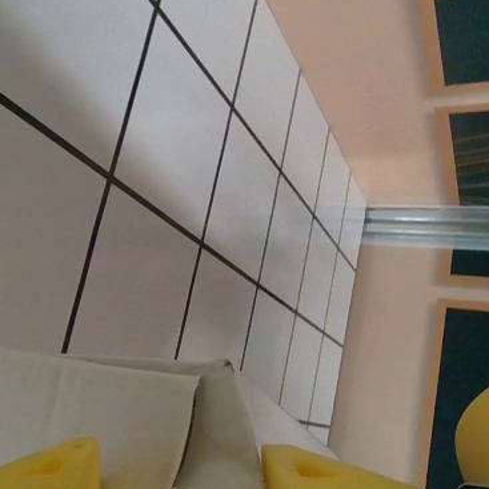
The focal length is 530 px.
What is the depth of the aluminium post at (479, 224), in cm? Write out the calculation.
Physical span ≈ 5.7 cm
Edges: (479, 250), (480, 205)
Apparent span = sqrt((480 - 479)^2 + (250 - 205)^2) = 45 px
Distance from the camera = focal length * physical span / apparent span = 530 * 5.7 / 45 = 67.1 cm
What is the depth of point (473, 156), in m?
0.535
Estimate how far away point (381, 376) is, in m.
0.673
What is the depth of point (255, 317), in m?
0.426
